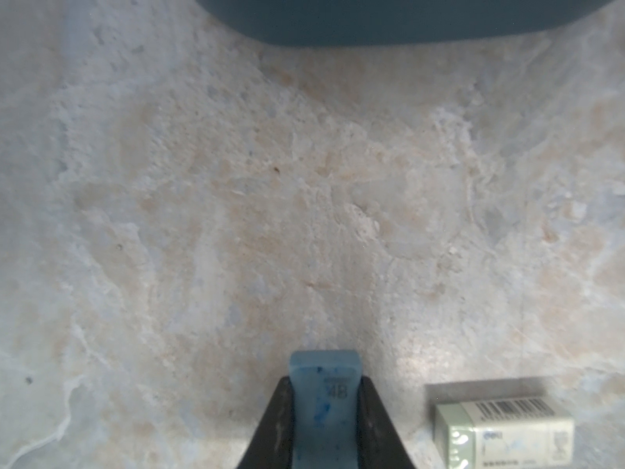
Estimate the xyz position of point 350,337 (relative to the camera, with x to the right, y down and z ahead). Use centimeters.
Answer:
(1.4, 3.5, 9.5)

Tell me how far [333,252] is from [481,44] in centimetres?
7.9

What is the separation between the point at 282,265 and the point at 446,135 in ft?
0.227

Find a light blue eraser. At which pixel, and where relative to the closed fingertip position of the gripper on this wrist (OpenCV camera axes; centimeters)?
(324, 366), offset (-0.1, -1.1, -0.8)

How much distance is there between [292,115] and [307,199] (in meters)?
0.026

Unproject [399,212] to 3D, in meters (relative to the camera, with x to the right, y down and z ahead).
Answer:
(0.030, -0.007, 0.089)

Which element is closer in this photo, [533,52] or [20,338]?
[533,52]

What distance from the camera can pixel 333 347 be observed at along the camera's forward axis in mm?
96

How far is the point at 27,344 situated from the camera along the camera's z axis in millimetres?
102

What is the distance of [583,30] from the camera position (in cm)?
8.0

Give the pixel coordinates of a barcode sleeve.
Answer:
(504, 426)

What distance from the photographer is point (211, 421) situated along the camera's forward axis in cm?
10.2

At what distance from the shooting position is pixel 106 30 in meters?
0.088

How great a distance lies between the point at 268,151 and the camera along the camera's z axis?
0.090 metres

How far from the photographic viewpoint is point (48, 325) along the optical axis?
3.98 inches

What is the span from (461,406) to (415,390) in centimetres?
1.6

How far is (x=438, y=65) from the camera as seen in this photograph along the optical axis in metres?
0.083
